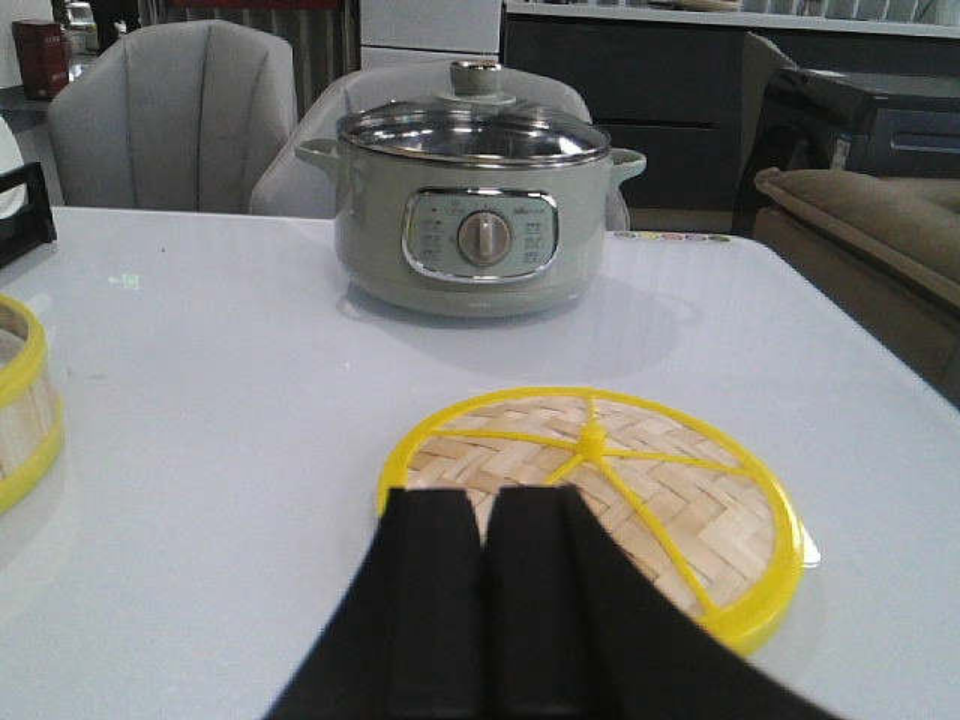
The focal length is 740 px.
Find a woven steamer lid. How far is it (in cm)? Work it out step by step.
Location: (705, 521)
Opposite edges: (426, 420), (801, 568)
Size in pixels = sqrt((801 - 426)**2 + (568 - 420)**2) = 403 px
Real size ~ 21.6 cm
Distance = focal length * real size / size in pixels = 740 * 21.6 / 403 = 39.7 cm
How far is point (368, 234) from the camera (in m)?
0.60
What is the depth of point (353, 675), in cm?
7.3
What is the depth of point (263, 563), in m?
0.36
